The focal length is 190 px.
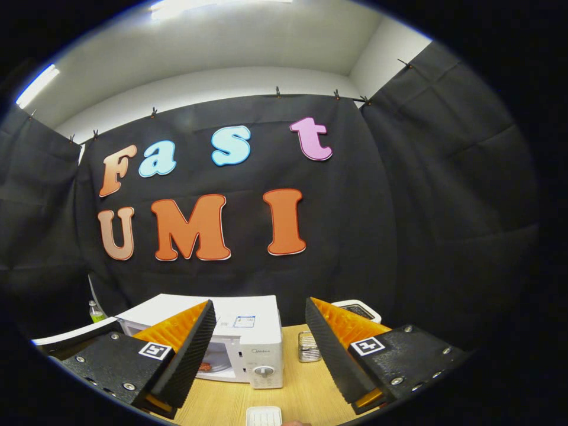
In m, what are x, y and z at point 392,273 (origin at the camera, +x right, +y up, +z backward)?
(0.551, -0.329, -0.787)

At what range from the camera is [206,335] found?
99mm

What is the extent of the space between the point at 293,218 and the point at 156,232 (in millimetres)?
617

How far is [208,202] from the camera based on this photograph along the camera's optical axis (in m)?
0.751

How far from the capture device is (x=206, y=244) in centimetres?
72.0

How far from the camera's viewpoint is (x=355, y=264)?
0.786m

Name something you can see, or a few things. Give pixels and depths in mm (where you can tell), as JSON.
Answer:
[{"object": "door", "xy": [74, 334]}, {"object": "white dish", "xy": [264, 415]}, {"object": "microwave", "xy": [237, 343], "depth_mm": 266}, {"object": "toaster", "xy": [358, 309], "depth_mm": 479}, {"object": "food", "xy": [205, 367]}]

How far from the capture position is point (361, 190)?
2.793 feet

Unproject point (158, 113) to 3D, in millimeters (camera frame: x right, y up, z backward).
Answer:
(-725, 697, -803)

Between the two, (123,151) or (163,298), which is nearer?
(163,298)

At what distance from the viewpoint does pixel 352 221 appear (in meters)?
0.827

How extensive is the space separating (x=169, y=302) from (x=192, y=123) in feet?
3.139

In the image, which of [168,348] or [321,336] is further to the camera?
[321,336]

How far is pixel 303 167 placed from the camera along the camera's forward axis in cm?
84.0

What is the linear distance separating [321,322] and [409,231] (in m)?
0.886

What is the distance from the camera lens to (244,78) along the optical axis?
1041 mm

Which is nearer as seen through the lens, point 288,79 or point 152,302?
point 152,302

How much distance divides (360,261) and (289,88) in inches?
51.70
